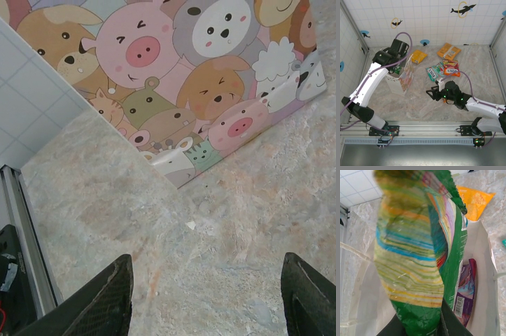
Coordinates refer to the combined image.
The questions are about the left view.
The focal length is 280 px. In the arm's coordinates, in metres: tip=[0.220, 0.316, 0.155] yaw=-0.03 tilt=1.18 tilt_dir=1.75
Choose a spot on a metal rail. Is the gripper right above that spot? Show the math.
Metal rail: pixel (28, 231)
Going straight down, the gripper lands at: (296, 330)
Gap right in the picture ≈ -0.375 m
Gap up in the picture ≈ 0.152 m
Picture right, in the arm's axes = (cos(yaw), sin(yaw)) = (cos(-0.03), sin(-0.03)) = (1.000, -0.030)
Picture up, in the arm's axes = (-sin(yaw), cos(yaw)) = (0.030, 1.000)
Move = gap right · picture right + gap up · picture up = -0.375 · (1.000, -0.030) + 0.152 · (0.030, 1.000) = (-0.370, 0.163) m
Target = tip + move = (0.220, 0.316) + (-0.370, 0.163) = (-0.150, 0.479) m
Distance to move = √((-0.370)² + 0.163²) = 0.404 m
Lined up (within 0.02 m)? 0.404 ≥ 0.02, so no
